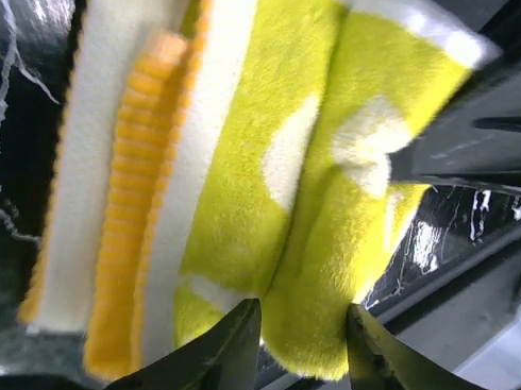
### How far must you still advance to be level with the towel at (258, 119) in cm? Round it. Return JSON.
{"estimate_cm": 3}

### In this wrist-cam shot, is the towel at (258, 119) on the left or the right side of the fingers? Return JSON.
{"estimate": "left"}

